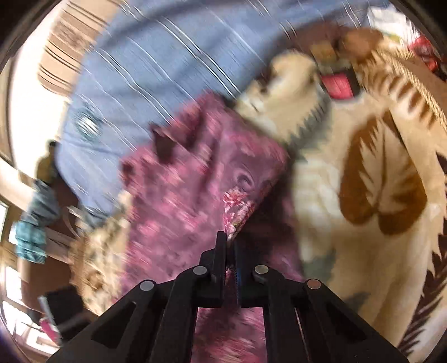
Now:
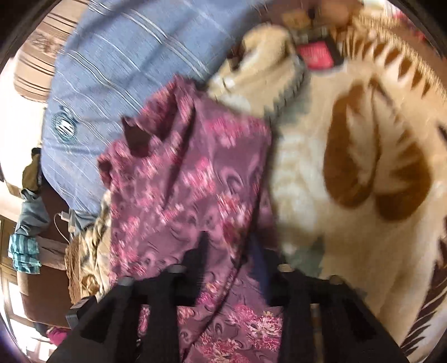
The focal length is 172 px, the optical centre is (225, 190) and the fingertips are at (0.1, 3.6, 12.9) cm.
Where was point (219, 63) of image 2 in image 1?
[248, 83]
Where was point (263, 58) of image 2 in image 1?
[290, 84]
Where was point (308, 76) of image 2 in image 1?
[330, 106]
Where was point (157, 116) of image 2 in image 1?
[187, 129]
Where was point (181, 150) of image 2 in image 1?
[211, 163]
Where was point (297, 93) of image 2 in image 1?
[320, 121]
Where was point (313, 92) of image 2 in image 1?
[334, 121]
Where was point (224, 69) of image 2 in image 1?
[253, 90]
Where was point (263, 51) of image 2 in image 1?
[290, 77]
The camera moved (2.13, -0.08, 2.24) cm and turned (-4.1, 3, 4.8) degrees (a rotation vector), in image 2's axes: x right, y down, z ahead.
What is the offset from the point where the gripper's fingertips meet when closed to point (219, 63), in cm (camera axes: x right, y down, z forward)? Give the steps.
In image 1: (248, 83)
Lens distortion: too large to triangulate
Depth ~ 21.7 cm
Right of the camera ~ -1.0 cm
Down from the camera ~ -20.2 cm
Offset = (right, down, depth) - fingertips = (-1.0, -20.2, 21.7) - (0.1, 3.6, 12.9) = (-1.1, -23.8, 8.8) cm
Between the fingers? no
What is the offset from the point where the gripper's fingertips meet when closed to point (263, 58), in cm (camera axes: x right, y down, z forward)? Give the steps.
In image 1: (290, 84)
Lens distortion: too large to triangulate
Depth ~ 17.3 cm
Right of the camera ~ 4.9 cm
Down from the camera ~ -17.4 cm
Offset = (right, down, depth) - fingertips = (4.9, -17.4, 17.3) - (0.1, 3.6, 12.9) = (4.8, -21.0, 4.4) cm
Between the fingers? no
